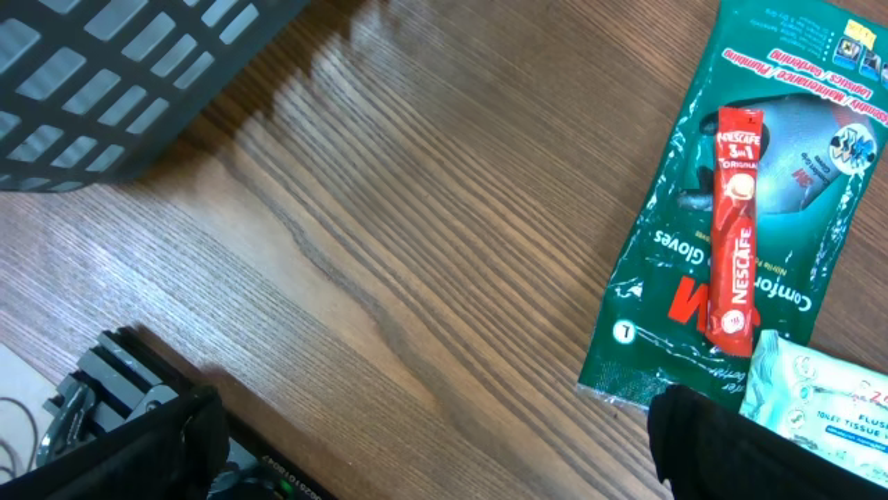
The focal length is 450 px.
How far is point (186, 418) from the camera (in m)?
0.08
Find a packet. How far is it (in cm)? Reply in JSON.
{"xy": [794, 63], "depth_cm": 28.6}
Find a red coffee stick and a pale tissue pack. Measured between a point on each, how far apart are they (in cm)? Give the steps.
Red coffee stick: pixel (738, 139), depth ≈ 28.1 cm
Pale tissue pack: pixel (815, 397), depth ≈ 26.5 cm
Gap in the image plane ≈ 16.2 cm
Depth gap = 28.1 - 26.5 = 1.6 cm
Distance = √(gap in the image plane² + depth gap²) = √(16.2² + 1.6²) = 16.3 cm
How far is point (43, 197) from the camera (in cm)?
29.9
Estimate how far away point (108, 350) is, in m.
0.28
